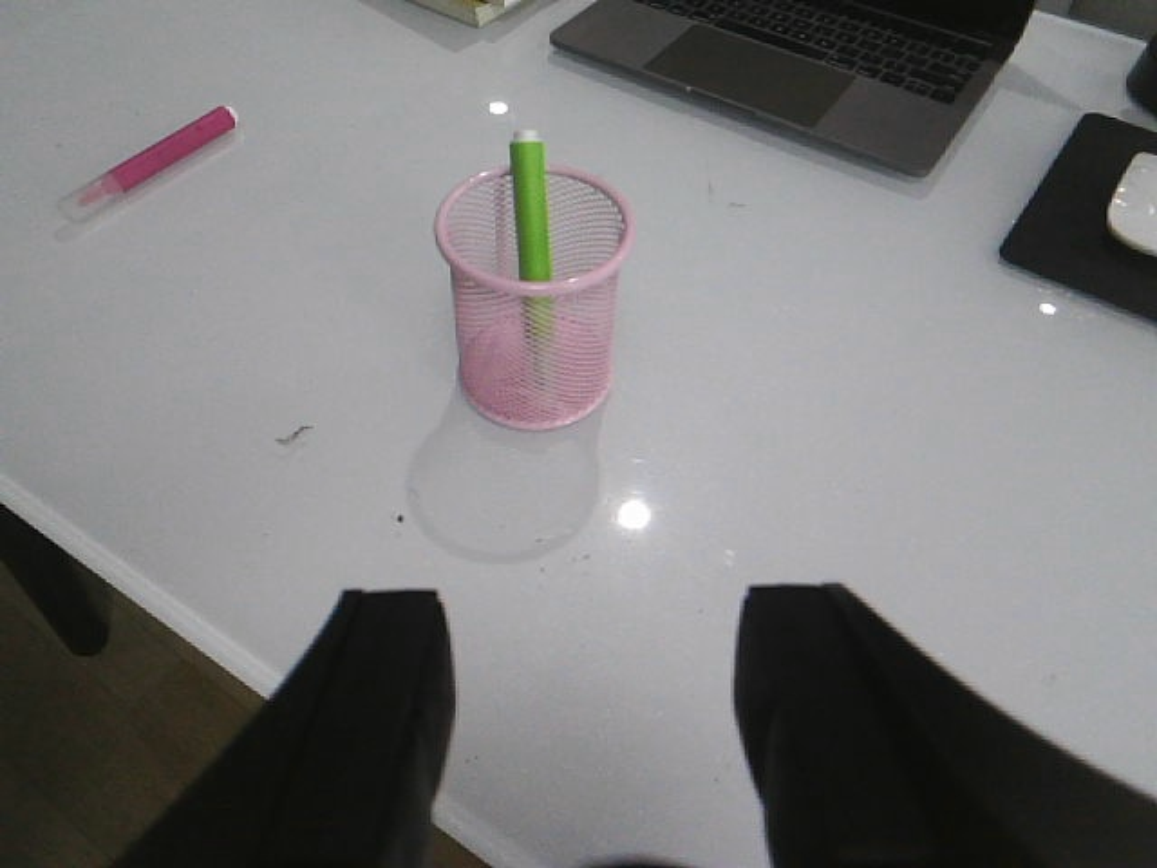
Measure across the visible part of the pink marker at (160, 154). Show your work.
Actual size: about 12.4 cm
Opposite edges: (66, 213), (232, 111)
Apparent size = sqrt((232 - 66)^2 + (213 - 111)^2) = 195 px
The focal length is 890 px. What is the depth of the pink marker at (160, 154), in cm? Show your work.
Depth = focal length * actual size / apparent size = 890 * 12.4 / 195 = 56.6 cm
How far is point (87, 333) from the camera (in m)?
0.485
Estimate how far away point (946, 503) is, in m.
0.428
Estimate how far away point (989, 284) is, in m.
0.530
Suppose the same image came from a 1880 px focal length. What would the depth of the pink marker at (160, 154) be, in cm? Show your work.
Depth = focal length * actual size / apparent size = 1880 * 12.4 / 195 = 119.5 cm
